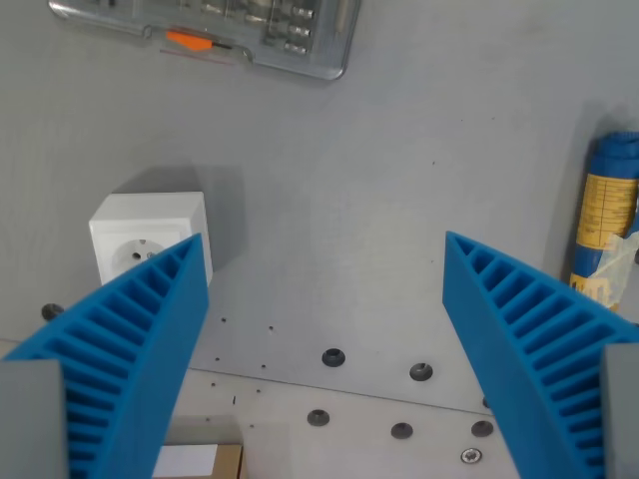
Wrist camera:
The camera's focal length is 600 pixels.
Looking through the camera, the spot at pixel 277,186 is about 40.6 cm away.
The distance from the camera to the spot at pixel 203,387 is 47.9 cm.
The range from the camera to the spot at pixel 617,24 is 36.4 cm.
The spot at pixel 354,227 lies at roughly 42.0 cm from the camera.
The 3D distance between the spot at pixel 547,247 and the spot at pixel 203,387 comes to 28.1 cm.
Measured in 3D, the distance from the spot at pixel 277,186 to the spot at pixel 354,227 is 6.1 cm.
